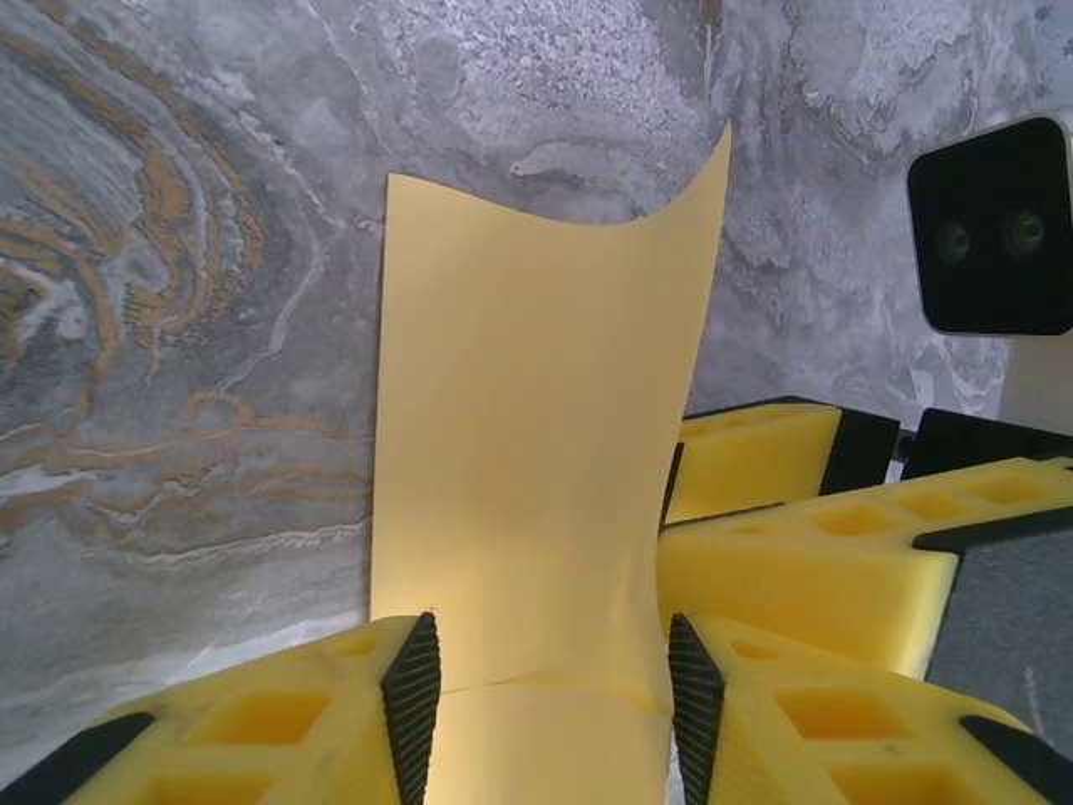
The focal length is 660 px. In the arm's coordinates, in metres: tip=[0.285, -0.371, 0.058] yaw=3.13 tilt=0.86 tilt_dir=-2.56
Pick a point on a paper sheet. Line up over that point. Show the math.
Paper sheet: at (539, 336)
Going straight down, the gripper lands at: (395, 587)
Offset right in the image ~ 0.033 m
Offset up in the image ~ 0.049 m
Image right, in the arm's axes = (cos(yaw), sin(yaw)) = (cos(3.13), sin(3.13)) = (-1.000, 0.012)
Image up, in the arm's axes = (-sin(yaw), cos(yaw)) = (-0.012, -1.000)
Move = offset right * image right + offset up * image up = 0.033 * (-1.000, 0.012) + 0.049 * (-0.012, -1.000) = (-0.034, -0.049) m
New position = tip + move = (0.285, -0.371) + (-0.034, -0.049) = (0.251, -0.420) m
Distance to move = sqrt((-0.034)**2 + (-0.049)**2) = 0.060 m
Already lined up (within 0.02 m)? 0.060 >= 0.02, so no
